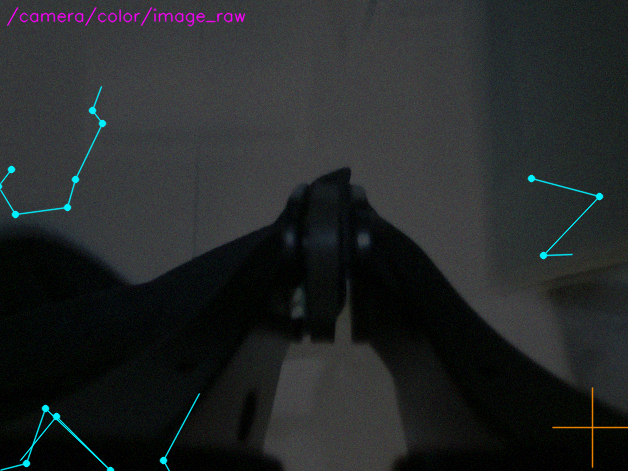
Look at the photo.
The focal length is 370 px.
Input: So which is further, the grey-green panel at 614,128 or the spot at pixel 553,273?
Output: spot at pixel 553,273
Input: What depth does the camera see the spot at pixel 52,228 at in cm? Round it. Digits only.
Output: 40
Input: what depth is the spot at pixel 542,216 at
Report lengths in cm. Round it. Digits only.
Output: 29
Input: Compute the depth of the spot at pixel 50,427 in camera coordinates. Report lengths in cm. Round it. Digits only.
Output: 5
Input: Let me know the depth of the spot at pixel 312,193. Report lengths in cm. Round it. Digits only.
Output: 10
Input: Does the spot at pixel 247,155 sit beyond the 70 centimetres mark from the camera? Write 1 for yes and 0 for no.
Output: 0
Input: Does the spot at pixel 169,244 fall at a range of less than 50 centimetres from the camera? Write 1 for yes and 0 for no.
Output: 1
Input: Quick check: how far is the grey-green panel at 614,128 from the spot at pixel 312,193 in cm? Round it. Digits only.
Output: 23
